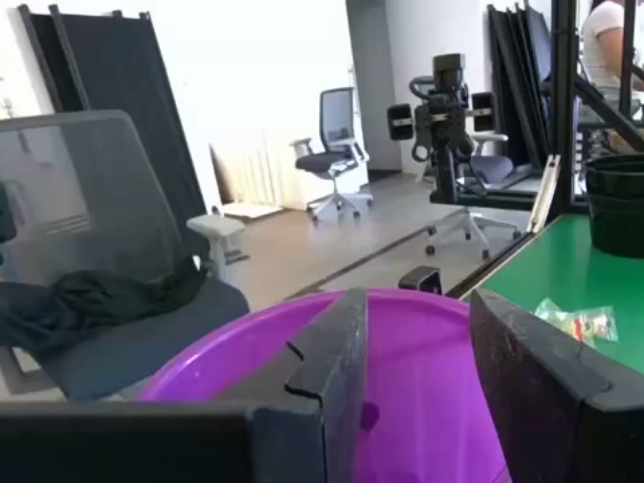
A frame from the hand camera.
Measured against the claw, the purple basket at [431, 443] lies right.
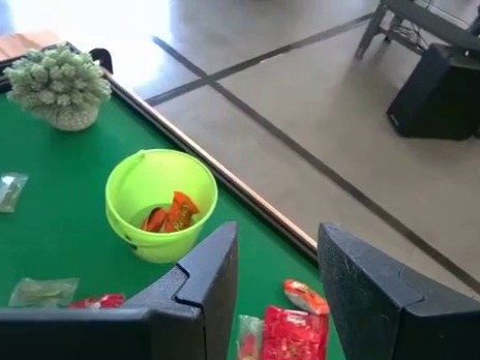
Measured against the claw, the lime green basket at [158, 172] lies left.
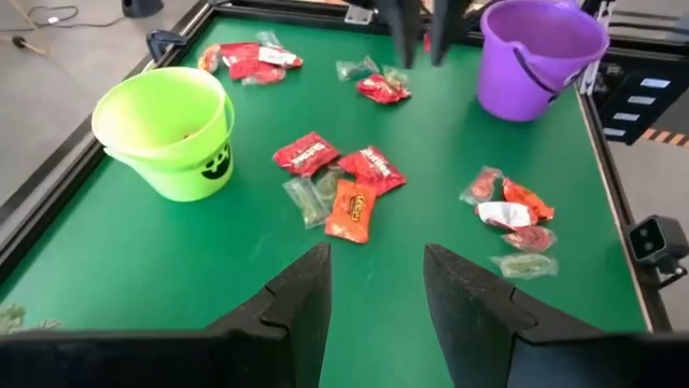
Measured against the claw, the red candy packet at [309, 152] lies left.
